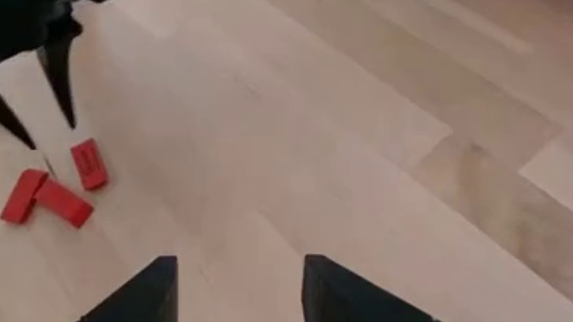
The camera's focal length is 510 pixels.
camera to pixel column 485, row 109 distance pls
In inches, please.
About 15.4 inches
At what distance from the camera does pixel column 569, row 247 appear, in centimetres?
About 33.7 centimetres
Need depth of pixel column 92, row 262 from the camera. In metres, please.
About 0.354 metres
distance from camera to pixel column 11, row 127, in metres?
About 0.328 metres
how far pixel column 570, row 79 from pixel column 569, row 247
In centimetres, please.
About 12.7 centimetres
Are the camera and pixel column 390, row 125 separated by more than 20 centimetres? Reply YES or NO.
YES
